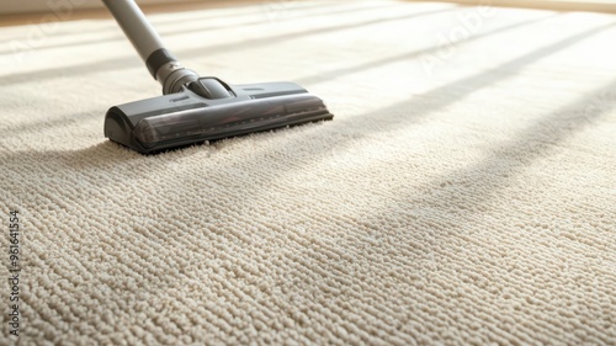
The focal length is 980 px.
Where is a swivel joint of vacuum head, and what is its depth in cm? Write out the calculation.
Position in the image: (169, 72)
Endpoints: (149, 54), (186, 84)
Size in pixels = sqrt((186 - 149)^2 + (84 - 54)^2) = 48 px
Actual size ≈ 6.0 cm
Distance from the camera = focal length * actual size / size in pixels = 980 * 6.0 / 48 = 122.5 cm
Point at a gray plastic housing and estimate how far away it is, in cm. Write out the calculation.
Position in the image: (211, 115)
Endpoints: (105, 129), (322, 102)
Size in pixels = sqrt((322 - 105)^2 + (129 - 102)^2) = 219 px
Actual size ≈ 25.5 cm
Distance from the camera = focal length * actual size / size in pixels = 980 * 25.5 / 219 = 114.1 cm
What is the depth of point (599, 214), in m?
0.963
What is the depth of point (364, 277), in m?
0.855
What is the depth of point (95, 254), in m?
0.882
